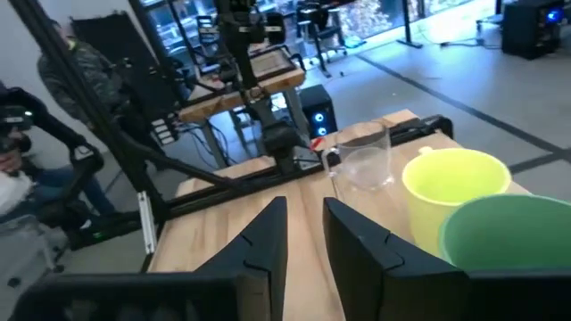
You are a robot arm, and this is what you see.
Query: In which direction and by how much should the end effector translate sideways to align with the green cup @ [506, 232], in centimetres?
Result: 13.9 centimetres to the right
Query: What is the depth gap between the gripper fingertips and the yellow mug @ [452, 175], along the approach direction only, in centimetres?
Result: 17.7 centimetres
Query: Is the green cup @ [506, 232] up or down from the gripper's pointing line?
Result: down
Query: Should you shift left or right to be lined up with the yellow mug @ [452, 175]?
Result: right
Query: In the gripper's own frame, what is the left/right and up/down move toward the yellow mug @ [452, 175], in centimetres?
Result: 16.3 centimetres to the right, 6.4 centimetres down
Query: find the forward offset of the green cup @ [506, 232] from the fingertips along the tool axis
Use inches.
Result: 2.7 inches
